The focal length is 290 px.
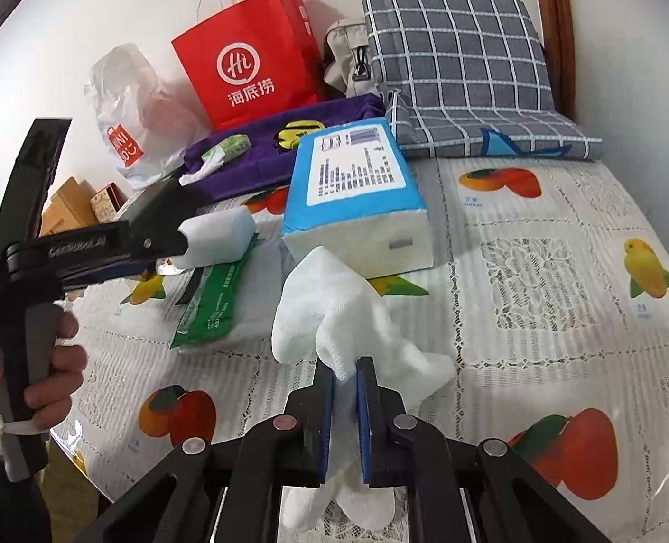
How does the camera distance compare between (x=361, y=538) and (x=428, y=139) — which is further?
(x=428, y=139)

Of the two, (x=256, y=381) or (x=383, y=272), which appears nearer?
(x=256, y=381)

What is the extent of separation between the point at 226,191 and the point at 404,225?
262 mm

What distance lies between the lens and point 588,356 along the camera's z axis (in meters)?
0.118

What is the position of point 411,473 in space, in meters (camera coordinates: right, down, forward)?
(0.017, 0.046, 0.054)

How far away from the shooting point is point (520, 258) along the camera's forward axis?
178 mm

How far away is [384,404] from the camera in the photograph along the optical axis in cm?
8.1

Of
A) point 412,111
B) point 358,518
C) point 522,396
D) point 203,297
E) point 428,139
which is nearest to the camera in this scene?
point 358,518

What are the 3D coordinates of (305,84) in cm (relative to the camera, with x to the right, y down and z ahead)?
(-5.3, -32.8, 43.3)

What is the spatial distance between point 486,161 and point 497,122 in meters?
0.076

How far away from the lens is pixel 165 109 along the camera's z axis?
0.449m

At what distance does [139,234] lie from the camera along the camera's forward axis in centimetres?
15.0

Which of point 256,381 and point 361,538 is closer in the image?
point 361,538

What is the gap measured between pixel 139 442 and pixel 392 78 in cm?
49.7

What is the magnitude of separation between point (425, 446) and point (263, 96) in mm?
558

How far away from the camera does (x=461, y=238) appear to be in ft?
0.675

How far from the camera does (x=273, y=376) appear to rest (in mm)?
173

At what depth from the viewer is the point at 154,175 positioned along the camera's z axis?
52.8 cm

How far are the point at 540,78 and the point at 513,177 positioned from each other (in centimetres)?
23.8

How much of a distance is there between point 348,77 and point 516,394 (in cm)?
50.3

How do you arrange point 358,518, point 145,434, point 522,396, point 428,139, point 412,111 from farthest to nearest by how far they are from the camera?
1. point 412,111
2. point 428,139
3. point 145,434
4. point 522,396
5. point 358,518

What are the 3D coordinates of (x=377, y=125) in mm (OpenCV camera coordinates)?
(38, -134, 243)

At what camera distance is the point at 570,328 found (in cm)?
13.4
